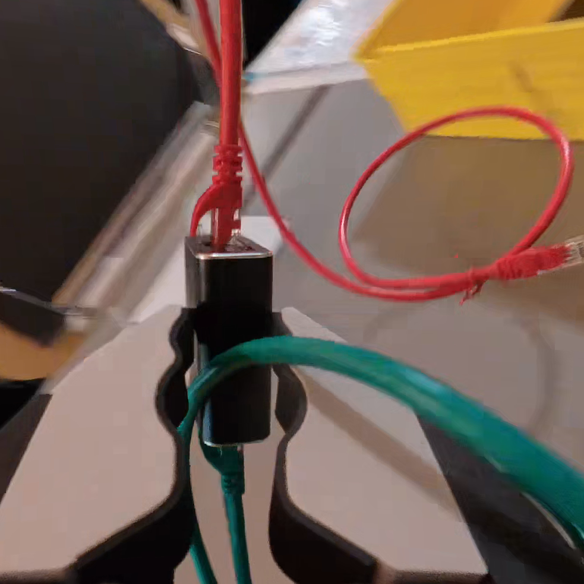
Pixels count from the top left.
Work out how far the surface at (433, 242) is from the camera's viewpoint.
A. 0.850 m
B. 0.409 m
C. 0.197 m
B. 0.409 m
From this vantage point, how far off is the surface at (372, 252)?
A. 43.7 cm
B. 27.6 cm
A. 43.7 cm
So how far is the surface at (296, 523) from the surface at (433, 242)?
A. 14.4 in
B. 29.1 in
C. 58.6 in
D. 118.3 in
A. 14.4 in
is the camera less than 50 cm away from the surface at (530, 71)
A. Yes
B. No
A. Yes
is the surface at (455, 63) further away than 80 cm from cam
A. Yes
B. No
B. No
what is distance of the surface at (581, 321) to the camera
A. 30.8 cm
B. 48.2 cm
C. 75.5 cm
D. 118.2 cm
A. 30.8 cm
